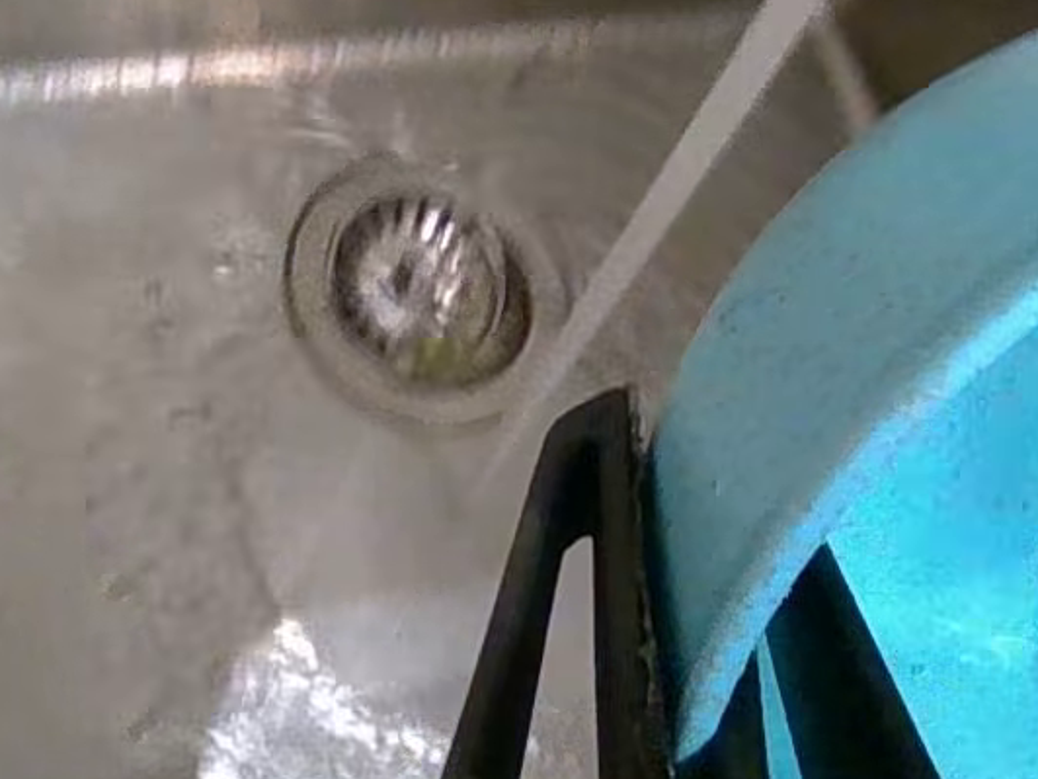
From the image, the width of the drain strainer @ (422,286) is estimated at 10 cm.
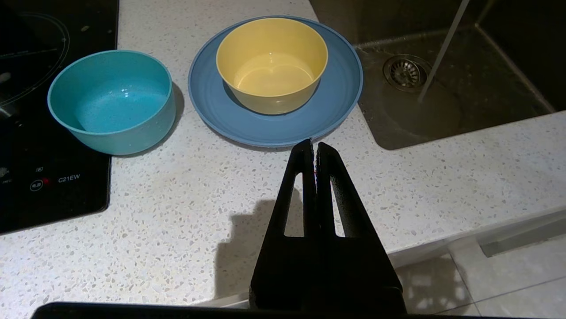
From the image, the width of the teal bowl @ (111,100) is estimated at 12 cm.
